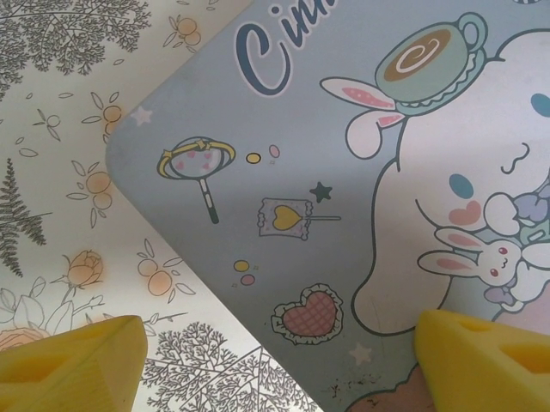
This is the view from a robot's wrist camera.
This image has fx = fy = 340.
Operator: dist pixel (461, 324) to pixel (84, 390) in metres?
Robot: approx. 0.085 m
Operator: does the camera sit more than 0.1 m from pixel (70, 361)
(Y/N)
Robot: N
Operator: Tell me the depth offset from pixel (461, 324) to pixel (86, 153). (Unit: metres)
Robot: approx. 0.093 m
